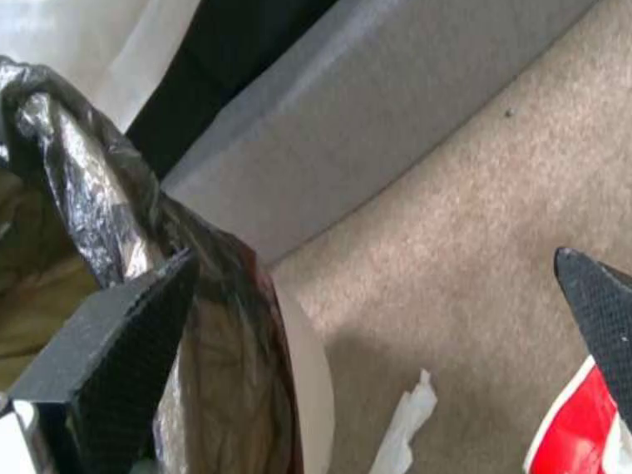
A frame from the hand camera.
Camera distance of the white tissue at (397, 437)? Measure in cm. About 42.3 cm.
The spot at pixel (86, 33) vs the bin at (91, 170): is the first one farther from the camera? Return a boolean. true
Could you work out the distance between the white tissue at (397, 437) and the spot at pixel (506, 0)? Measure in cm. Around 34.5 cm.
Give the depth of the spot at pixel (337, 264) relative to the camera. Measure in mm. The spot at pixel (337, 264) sits about 554 mm away.
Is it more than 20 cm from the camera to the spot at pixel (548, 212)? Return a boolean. true
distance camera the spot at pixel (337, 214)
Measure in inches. Roughly 21.4 in from the viewpoint.
